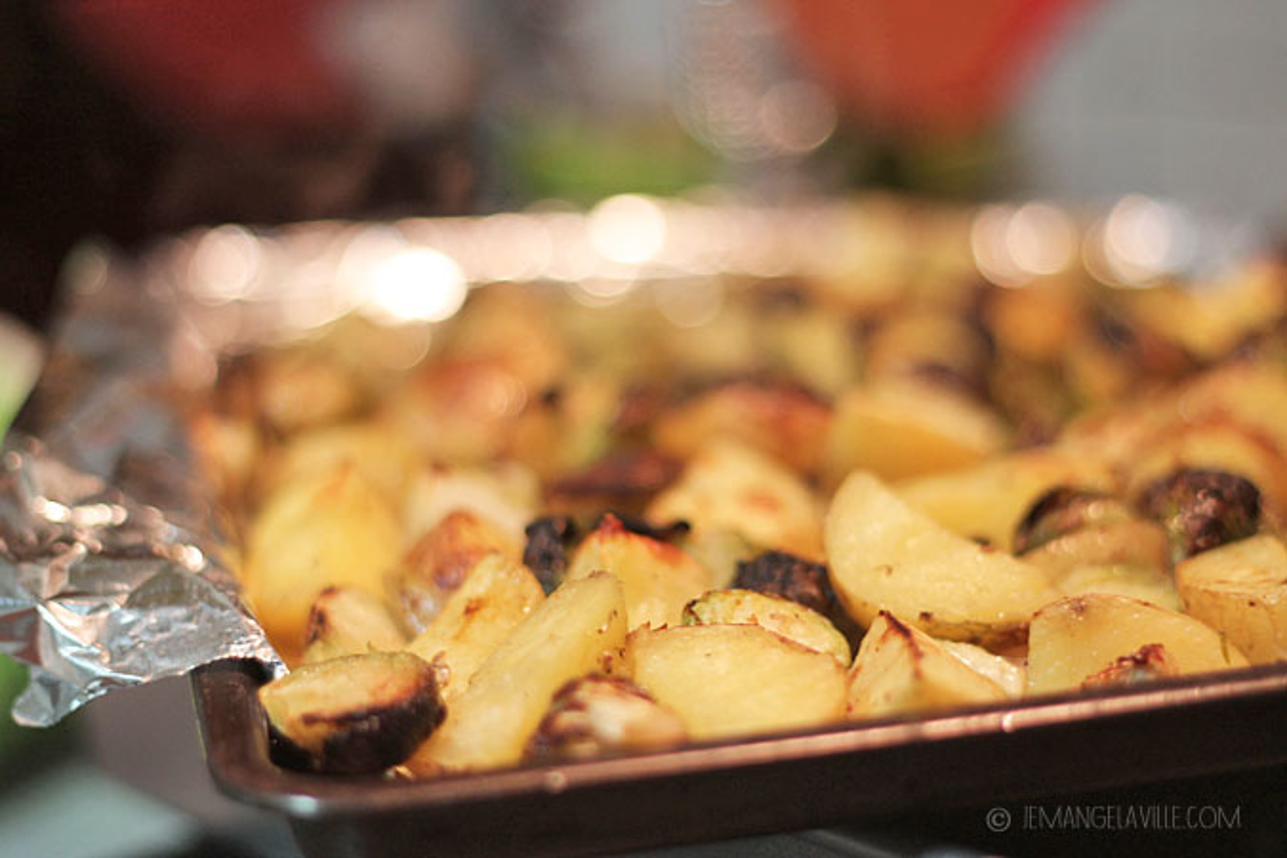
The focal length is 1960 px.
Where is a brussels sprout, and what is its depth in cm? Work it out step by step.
Location: (1202, 510)
Endpoints: (1141, 508), (1259, 510)
Apparent size = √((1259 - 1141)² + (510 - 508)²) = 118 px
Physical size ≈ 2.4 cm
Distance from the camera = focal length × physical size / apparent size = 1960 × 2.4 / 118 = 39.9 cm
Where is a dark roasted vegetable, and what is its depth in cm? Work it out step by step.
Location: (355, 712)
Endpoints: (269, 721), (441, 700)
Apparent size = √((441 - 269)² + (721 - 700)²) = 173 px
Physical size ≈ 3.0 cm
Distance from the camera = focal length × physical size / apparent size = 1960 × 3.0 / 173 = 34.0 cm
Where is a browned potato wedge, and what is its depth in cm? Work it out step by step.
Location: (925, 569)
Endpoints: (826, 523), (1030, 618)
Apparent size = √((1030 - 826)² + (618 - 523)²) = 225 px
Physical size ≈ 4.4 cm
Distance from the camera = focal length × physical size / apparent size = 1960 × 4.4 / 225 = 38.3 cm
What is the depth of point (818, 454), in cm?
49.0
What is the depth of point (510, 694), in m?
0.344
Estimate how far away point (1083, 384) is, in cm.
53.2
